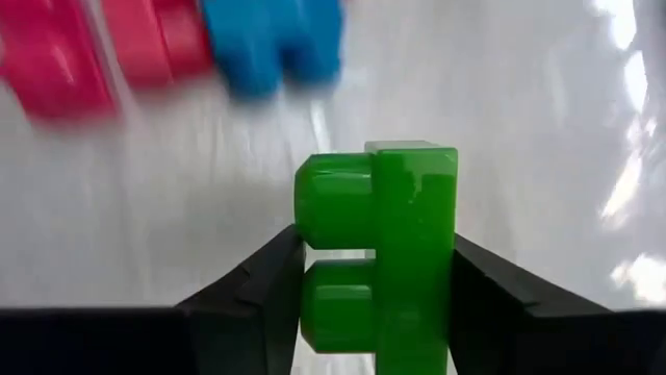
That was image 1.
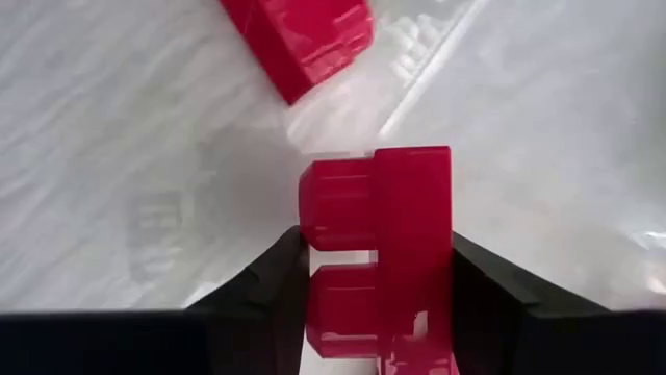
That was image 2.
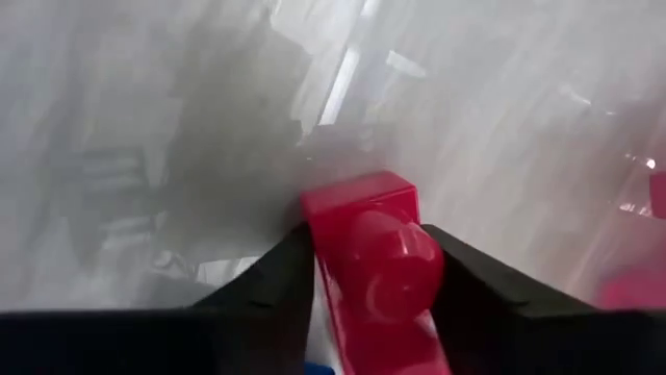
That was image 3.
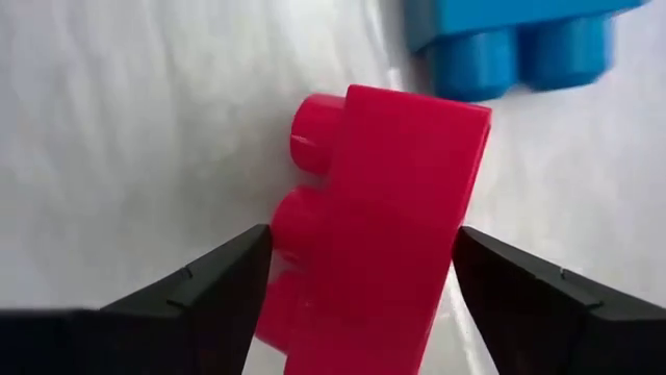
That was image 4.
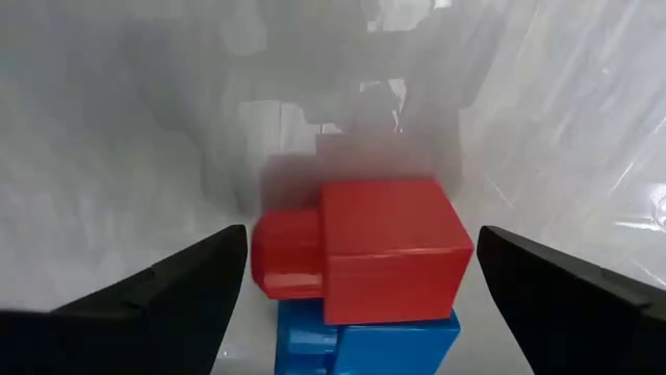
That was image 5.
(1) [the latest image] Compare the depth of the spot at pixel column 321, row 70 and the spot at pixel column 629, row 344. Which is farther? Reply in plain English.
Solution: Comparing the spot at pixel column 321, row 70 with the spot at pixel column 629, row 344, the object at greater depth is the spot at pixel column 321, row 70.
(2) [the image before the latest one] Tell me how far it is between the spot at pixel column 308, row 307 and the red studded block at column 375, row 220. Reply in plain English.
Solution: The distance separating the spot at pixel column 308, row 307 and the red studded block at column 375, row 220 is roughly 0.035 m.
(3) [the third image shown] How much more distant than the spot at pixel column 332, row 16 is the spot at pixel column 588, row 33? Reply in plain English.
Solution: The range offset of the spot at pixel column 588, row 33 beyond the spot at pixel column 332, row 16 is 0.024 m.
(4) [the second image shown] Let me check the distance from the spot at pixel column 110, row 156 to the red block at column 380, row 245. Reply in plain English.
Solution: The segment joining the spot at pixel column 110, row 156 and the red block at column 380, row 245 has a length of 0.108 m.
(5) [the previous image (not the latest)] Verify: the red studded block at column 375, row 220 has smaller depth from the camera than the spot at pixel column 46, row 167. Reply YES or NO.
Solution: YES
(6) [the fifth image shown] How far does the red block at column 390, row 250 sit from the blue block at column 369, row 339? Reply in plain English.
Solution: The red block at column 390, row 250 lies at a distance from the blue block at column 369, row 339 of about 0.040 m.
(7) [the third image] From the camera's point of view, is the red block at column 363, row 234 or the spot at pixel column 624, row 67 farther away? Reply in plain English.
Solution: In terms of distance to the camera, between the spot at pixel column 624, row 67 and the red block at column 363, row 234 the larger belongs to the spot at pixel column 624, row 67.
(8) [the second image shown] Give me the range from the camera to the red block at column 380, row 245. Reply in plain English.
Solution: Along the camera's viewing axis, the red block at column 380, row 245 is 0.085 m out.
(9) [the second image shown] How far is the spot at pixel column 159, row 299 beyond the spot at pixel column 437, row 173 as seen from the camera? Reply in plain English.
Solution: Relative to the camera, the spot at pixel column 159, row 299 is deeper than the spot at pixel column 437, row 173 by 0.051 m.
